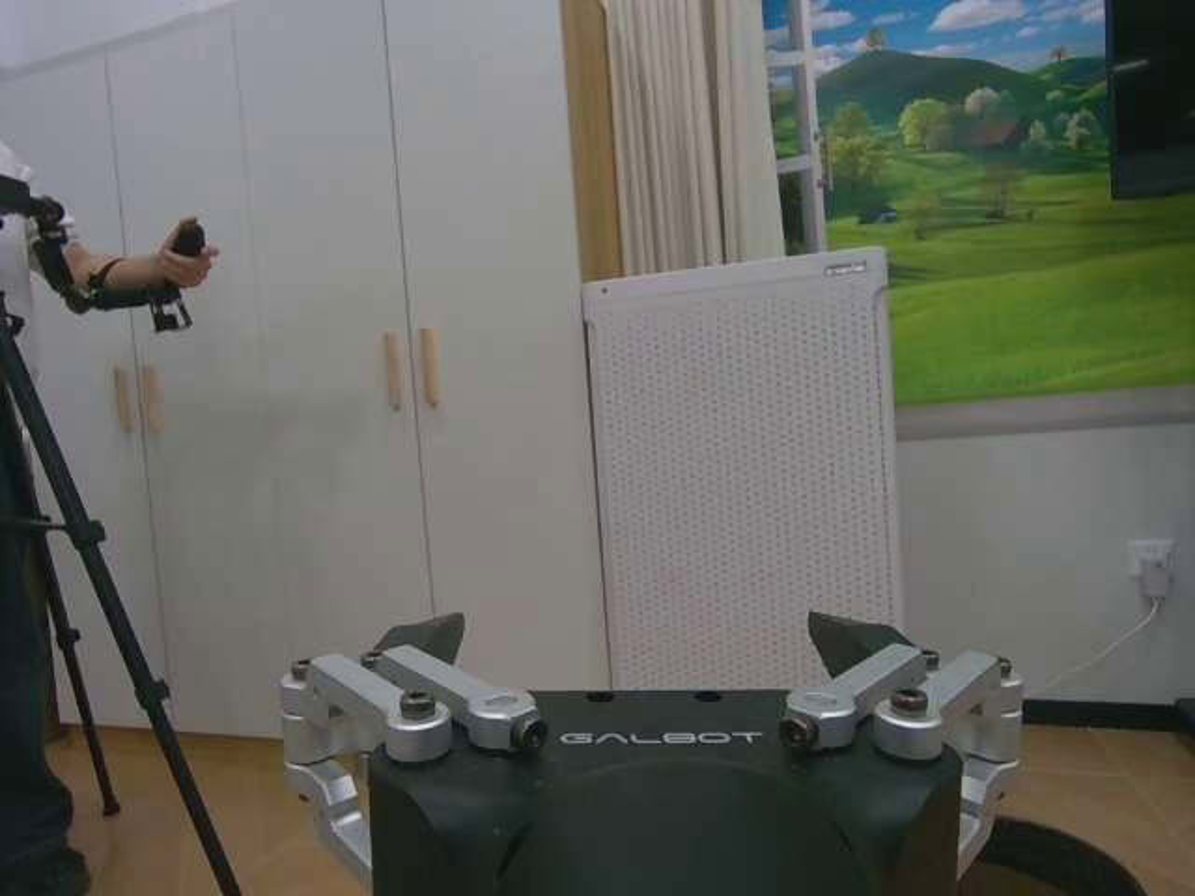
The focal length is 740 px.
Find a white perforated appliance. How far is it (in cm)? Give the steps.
Position in the image: (744, 478)
Edge pixels: (598, 484), (896, 463)
Span in pixels = √((896 - 598)² + (484 - 463)²) = 299 px
Actual span ≈ 53.9 cm
Depth = focal length × actual span / span in pixels = 740 × 53.9 / 299 = 133.4 cm
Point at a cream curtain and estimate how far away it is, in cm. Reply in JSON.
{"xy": [684, 140], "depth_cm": 168.7}
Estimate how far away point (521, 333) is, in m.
1.484
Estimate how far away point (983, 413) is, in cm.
169.8
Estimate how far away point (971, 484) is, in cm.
171.9
